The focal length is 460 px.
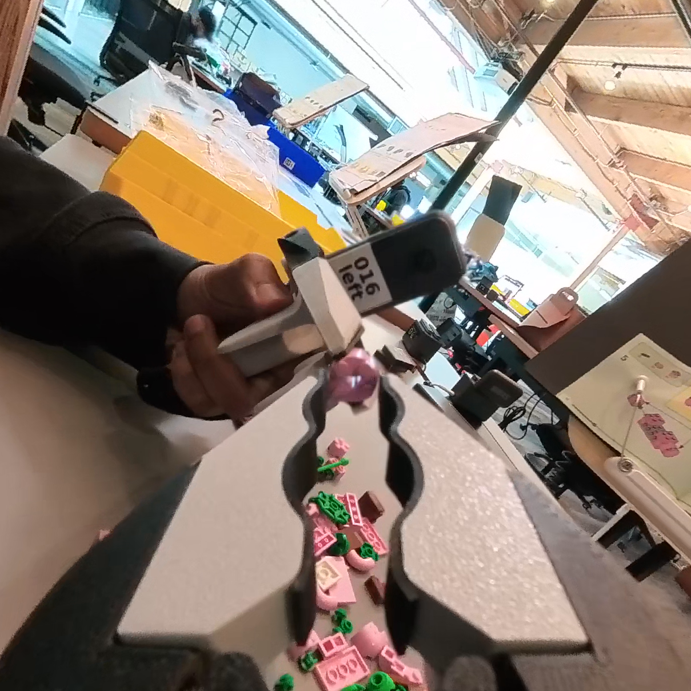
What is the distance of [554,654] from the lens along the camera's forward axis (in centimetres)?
5.5

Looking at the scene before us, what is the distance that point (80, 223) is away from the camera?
0.948ft

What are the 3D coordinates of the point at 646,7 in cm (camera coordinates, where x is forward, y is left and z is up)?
(473.0, -276.2, 300.9)

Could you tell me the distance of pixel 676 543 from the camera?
0.339 metres

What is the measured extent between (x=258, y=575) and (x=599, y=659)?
1.94 inches

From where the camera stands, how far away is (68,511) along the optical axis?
0.676ft

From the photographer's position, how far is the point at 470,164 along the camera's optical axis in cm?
176.1

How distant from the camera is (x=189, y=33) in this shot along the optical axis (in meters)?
3.668

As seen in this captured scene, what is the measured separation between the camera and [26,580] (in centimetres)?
17.0

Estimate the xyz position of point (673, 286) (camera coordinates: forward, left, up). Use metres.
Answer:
(0.457, -0.320, 0.053)

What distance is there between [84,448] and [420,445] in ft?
0.706

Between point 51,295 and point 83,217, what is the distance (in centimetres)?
5.0

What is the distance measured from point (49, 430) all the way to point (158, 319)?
84 mm

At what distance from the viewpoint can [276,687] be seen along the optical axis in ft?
0.608

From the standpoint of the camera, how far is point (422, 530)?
0.075 metres

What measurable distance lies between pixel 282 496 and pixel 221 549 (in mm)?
15

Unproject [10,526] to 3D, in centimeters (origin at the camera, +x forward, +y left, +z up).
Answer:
(18.5, 14.0, -7.7)
